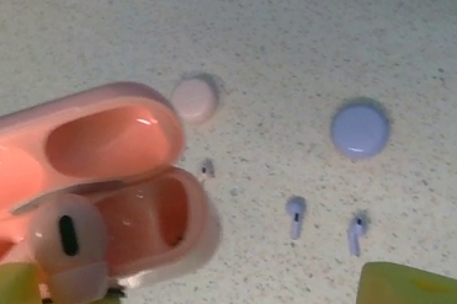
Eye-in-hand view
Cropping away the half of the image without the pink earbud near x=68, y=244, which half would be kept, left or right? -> Left.
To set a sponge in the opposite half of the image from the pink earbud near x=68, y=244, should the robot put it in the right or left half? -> Right.
